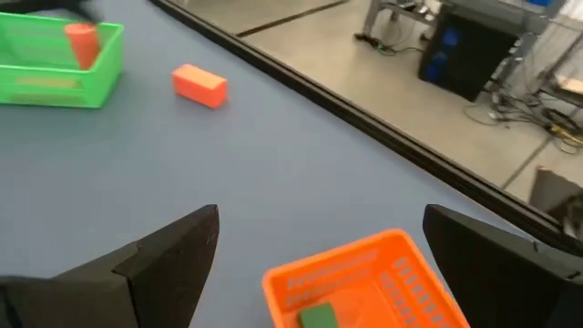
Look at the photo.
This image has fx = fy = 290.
Q1. From the camera's view, the orange block @ (199, 86) is not on which side of the green block @ (316, 315): right or left?
A1. right

Q2. If a gripper meant to grasp the leftmost of the green block @ (316, 315) or the orange block @ (199, 86) in the image slipped onto the other one, which did it end up grasping?
A2. the green block

Q3. Would the lens need a shorter focus distance for the orange block @ (199, 86) than for the green block @ (316, 315)?
A3. no

Q4. Which statement about distance from the camera is false: the orange block @ (199, 86) is nearer or the green block @ (316, 315) is nearer?
A4. the orange block is nearer

Q5. To slide the green tray @ (43, 80) toward the centre of the photo, which side of it should I push, left or right?
A5. left

